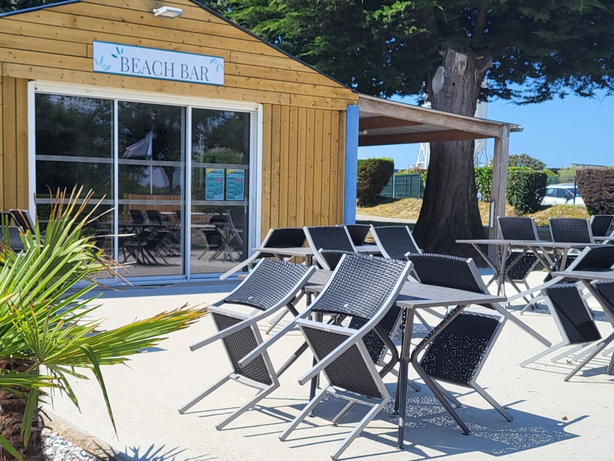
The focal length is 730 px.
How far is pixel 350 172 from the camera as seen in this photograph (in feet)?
35.1

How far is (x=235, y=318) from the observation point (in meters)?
3.76

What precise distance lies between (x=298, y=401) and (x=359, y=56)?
45.2 ft

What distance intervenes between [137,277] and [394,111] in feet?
15.0

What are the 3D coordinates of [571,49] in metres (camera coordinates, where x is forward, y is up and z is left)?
(16.88, 3.96, -5.73)

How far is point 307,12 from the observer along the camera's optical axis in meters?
15.5

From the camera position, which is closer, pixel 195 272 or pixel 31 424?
pixel 31 424

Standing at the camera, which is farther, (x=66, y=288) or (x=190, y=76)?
(x=190, y=76)

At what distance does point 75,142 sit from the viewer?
825cm

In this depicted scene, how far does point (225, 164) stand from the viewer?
959 cm

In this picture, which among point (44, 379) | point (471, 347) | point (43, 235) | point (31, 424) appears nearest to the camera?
point (44, 379)

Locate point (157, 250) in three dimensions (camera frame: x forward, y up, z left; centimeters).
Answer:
(908, -25, 188)

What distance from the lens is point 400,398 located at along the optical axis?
3621mm

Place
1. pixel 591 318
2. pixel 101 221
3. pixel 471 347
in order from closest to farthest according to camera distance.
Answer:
pixel 471 347 < pixel 591 318 < pixel 101 221

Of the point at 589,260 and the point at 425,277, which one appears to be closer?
the point at 425,277

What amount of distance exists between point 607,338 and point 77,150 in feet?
19.1

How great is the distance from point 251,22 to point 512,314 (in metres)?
14.3

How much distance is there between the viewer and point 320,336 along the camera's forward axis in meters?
3.58

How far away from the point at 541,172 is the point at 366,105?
1631 centimetres

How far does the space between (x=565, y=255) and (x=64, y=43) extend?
5728 millimetres

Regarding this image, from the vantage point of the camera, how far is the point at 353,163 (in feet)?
35.2

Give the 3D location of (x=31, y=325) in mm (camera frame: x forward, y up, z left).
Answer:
(1938, -262, 758)

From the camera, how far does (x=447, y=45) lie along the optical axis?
16.1 m
